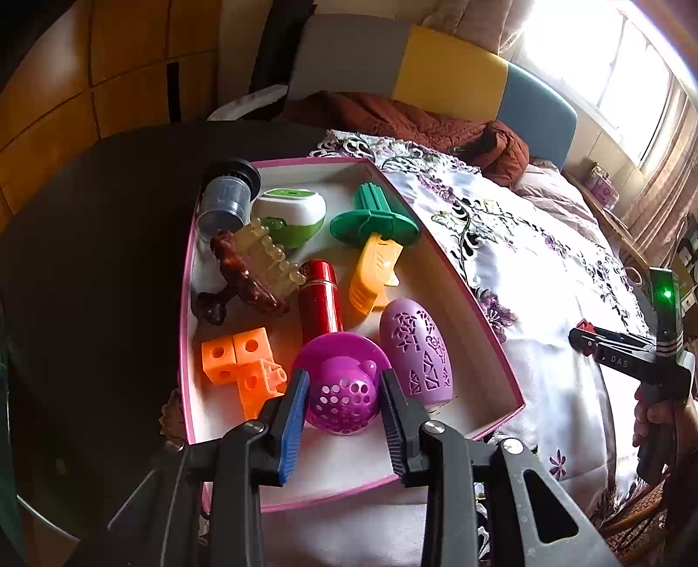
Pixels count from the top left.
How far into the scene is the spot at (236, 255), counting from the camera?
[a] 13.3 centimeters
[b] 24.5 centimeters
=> [a]
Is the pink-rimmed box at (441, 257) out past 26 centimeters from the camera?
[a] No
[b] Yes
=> [a]
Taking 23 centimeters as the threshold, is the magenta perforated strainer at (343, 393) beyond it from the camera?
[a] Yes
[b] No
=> [b]
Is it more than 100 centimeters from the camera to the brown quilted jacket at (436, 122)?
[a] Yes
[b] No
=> [b]
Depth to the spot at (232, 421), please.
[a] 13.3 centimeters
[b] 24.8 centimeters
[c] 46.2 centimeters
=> [a]
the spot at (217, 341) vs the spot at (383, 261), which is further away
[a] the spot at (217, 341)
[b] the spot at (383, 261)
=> [b]
